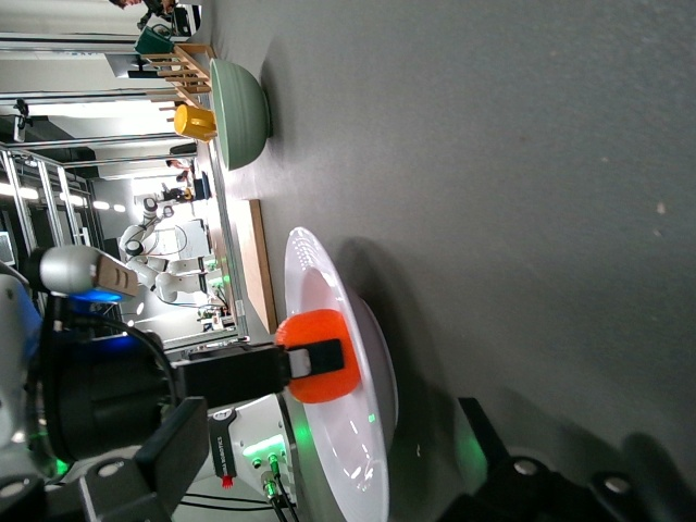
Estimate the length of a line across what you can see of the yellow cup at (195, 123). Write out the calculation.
Physical size ≈ 6.5 cm
Edge pixels: (192, 137), (199, 108)
Size in pixels = √((199 − 192)² + (137 − 108)²) = 30 px
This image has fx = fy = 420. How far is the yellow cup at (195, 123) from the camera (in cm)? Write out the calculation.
Distance from the camera = focal length × physical size / size in pixels = 420 × 6.5 / 30 = 91.0 cm
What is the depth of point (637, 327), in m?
0.11
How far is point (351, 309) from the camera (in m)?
0.22
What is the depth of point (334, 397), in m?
0.28
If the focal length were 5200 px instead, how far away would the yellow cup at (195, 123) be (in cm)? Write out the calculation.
Distance from the camera = focal length × physical size / size in pixels = 5200 × 6.5 / 30 = 1126.7 cm
